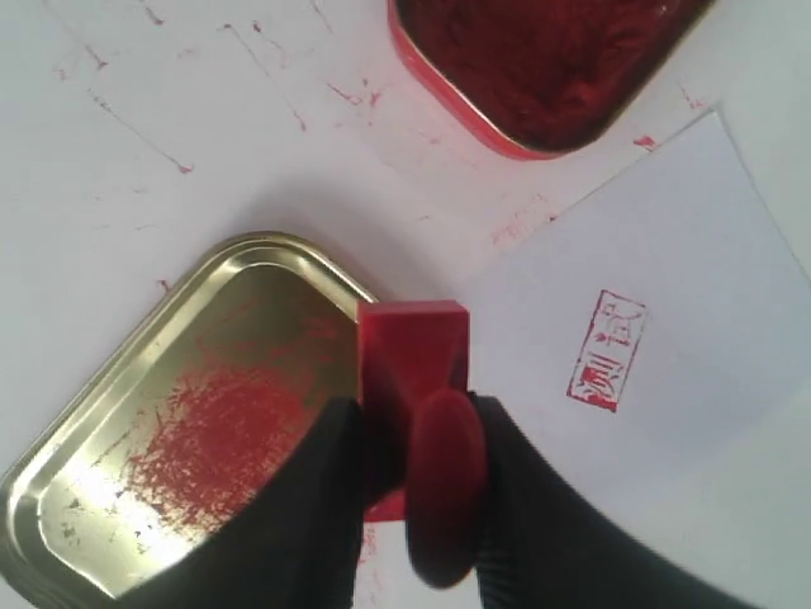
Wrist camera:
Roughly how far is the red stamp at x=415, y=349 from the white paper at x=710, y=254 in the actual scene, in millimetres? About 159 mm apart.
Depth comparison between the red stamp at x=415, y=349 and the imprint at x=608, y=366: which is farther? I'd go with the imprint.
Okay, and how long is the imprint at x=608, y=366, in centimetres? That's around 4.0 cm.
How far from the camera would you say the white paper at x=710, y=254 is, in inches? Approximately 9.1 in.
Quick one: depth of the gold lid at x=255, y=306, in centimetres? 20.2 cm.
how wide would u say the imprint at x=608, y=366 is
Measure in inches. 0.7 in, roughly.
